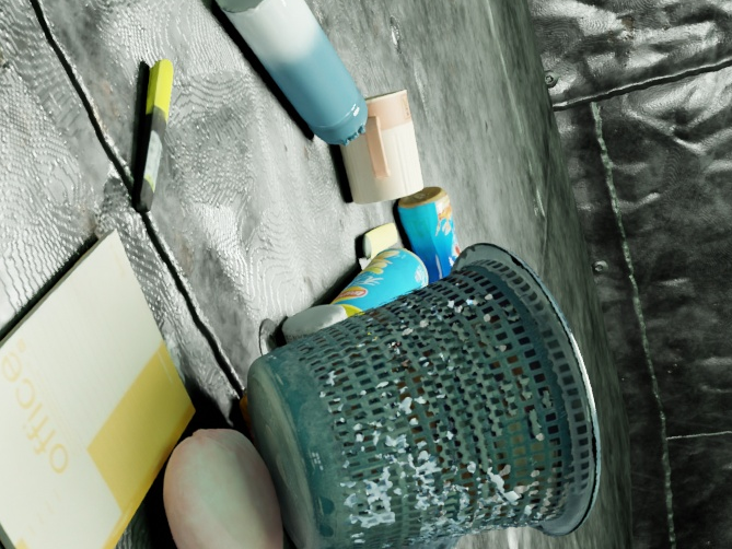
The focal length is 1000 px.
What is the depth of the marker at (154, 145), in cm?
70.4
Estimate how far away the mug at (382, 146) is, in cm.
106.5
